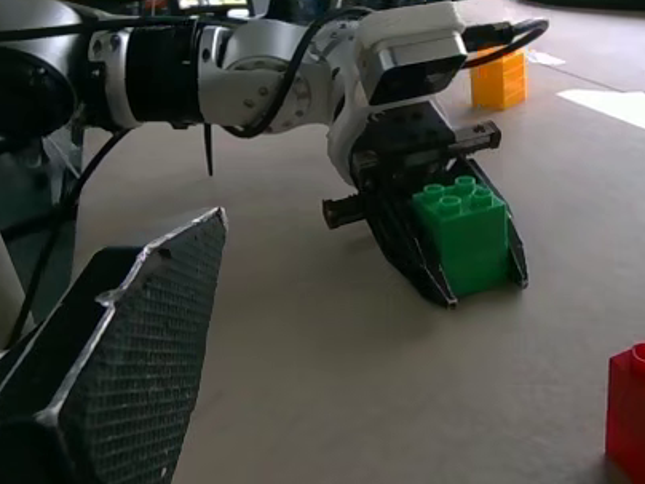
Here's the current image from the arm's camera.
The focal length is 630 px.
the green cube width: 0.033 m.
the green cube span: 0.051 m.
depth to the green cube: 0.277 m.
